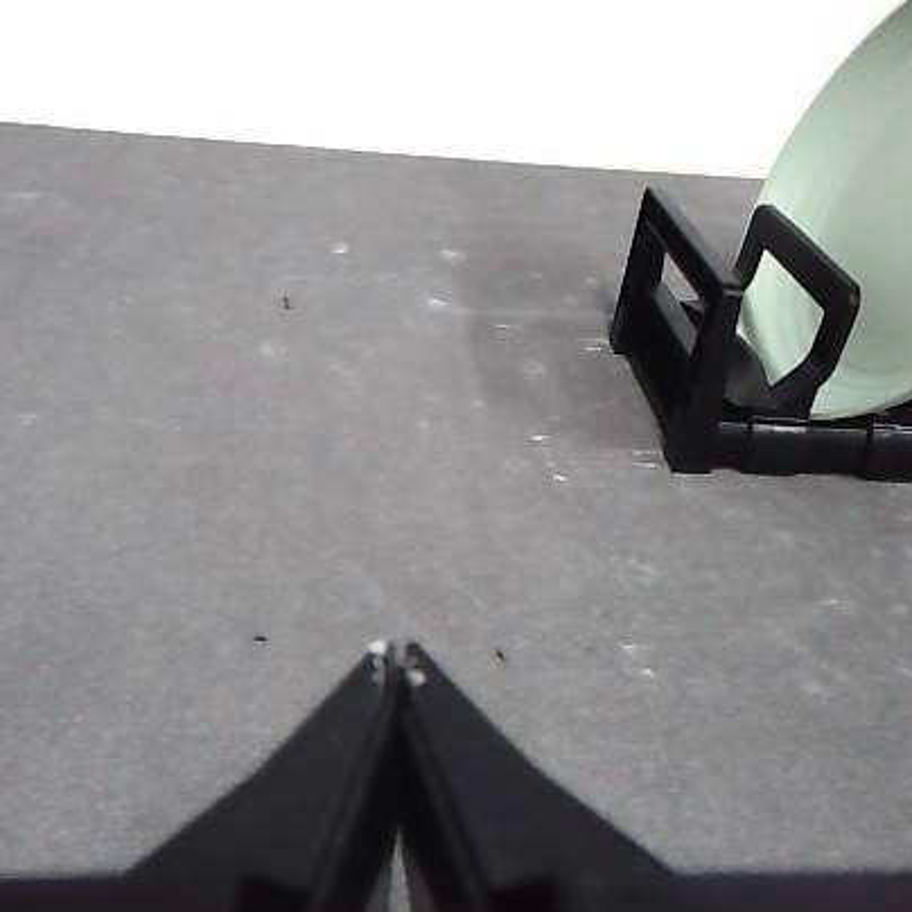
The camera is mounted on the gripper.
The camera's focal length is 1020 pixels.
- how much to nudge the hand left or right for the rack @ (x=718, y=357)
a. 12.6 centimetres to the left
b. 12.6 centimetres to the right
- b
- How far does the hand have to reach forward to get level with the rack @ (x=718, y=357)?
a. 28.9 centimetres
b. 48.4 centimetres
c. 81.1 centimetres
d. 135.9 centimetres
- a
